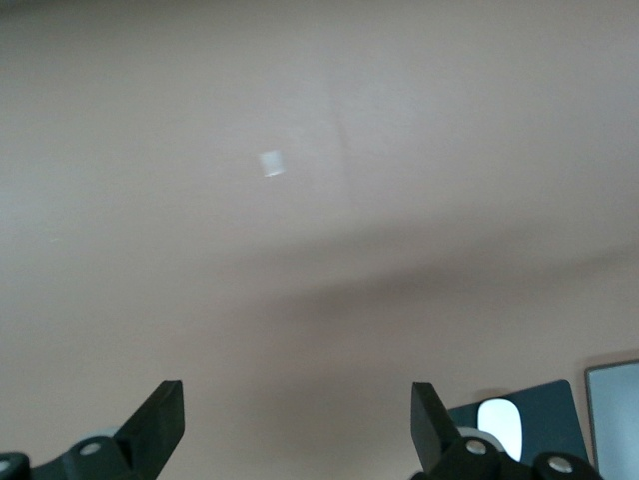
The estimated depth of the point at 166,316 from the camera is 21.8 inches.
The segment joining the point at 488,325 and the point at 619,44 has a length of 14.9 inches.
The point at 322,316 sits 21.3 inches from the camera.
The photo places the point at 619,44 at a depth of 18.0 inches.
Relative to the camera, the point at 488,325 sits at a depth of 20.9 inches.
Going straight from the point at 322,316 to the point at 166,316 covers 8.9 inches.
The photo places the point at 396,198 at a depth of 19.9 inches.
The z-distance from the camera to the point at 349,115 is 19.2 inches.
